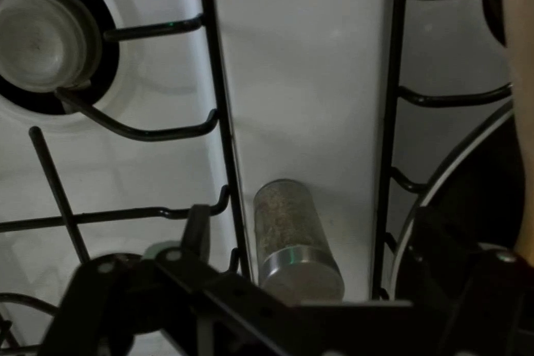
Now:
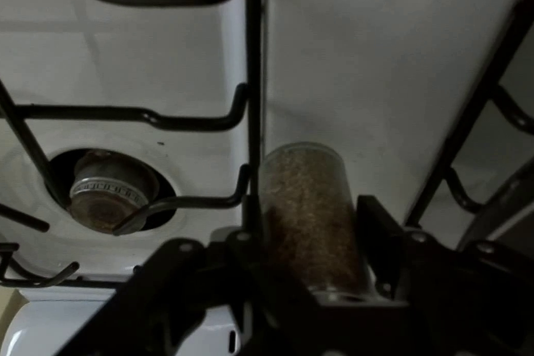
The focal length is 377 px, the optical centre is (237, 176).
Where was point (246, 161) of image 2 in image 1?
[235, 246]
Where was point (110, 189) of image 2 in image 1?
hidden
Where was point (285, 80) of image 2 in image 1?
[252, 179]
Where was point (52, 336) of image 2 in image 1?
out of view
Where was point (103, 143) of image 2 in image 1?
[125, 247]
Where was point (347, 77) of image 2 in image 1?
[293, 173]
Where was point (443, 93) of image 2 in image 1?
[359, 176]
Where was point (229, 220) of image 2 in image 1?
hidden
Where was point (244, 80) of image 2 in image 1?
[226, 182]
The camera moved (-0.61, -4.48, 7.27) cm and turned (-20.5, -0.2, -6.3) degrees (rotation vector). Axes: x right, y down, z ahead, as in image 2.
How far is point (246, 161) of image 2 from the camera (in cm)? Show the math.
Match in image 1: (235, 246)
Lens distortion: small
With the camera's turn undone = (235, 246) rotated by (20.5, 0.2, 6.3) degrees = (236, 109)
Disparity in y = 109 − 161 = -52 px
Pixels from centre = 109 − 176 = -67 px
Depth = (focal length × move down − pixels from centre × move ahead) ÷ disparity = (377 × (-4.48) − (-67) × 7.27) ÷ (-52) = (-1688.96 − (-487.09)) ÷ (-52) = -1201.87 ÷ (-52) = 23.1 cm
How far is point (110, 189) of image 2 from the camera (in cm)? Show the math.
Match in image 1: hidden, so can't triangulate
Estimated depth ≈ 26.7 cm
